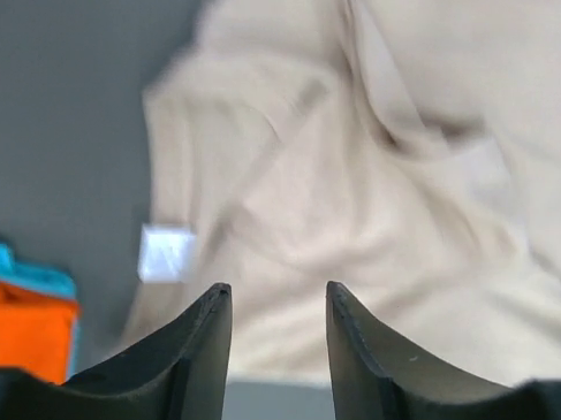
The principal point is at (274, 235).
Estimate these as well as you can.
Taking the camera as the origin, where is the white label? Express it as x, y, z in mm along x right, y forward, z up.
[-64, 268, -7]

